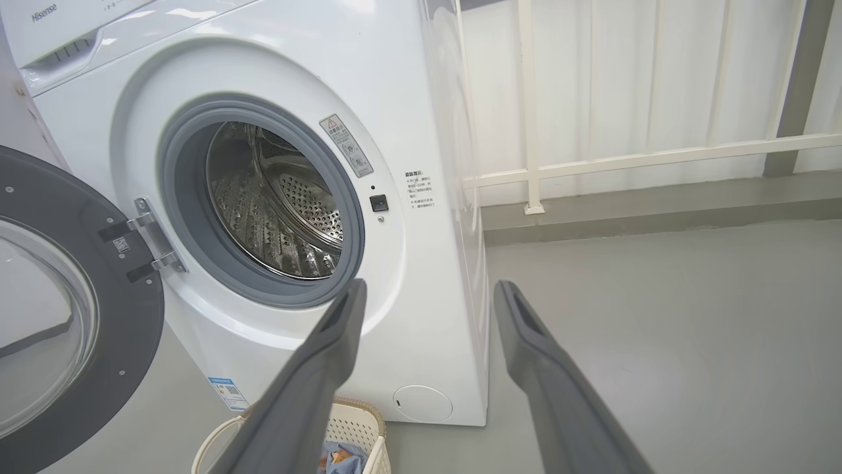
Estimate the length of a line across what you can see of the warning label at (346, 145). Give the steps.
Physical span ≈ 7.9 cm
Edges: (327, 118), (367, 174)
Apparent span = √((367 - 327)² + (174 - 118)²) = 69 px
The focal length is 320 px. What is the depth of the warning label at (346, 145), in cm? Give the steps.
Distance from the camera = focal length × physical span / apparent span = 320 × 7.9 / 69 = 36.6 cm
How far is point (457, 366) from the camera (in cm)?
49.3
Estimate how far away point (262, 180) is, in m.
0.754
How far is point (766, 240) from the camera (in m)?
0.861
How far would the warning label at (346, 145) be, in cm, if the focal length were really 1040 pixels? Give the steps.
Distance from the camera = focal length × physical span / apparent span = 1040 × 7.9 / 69 = 119.1 cm
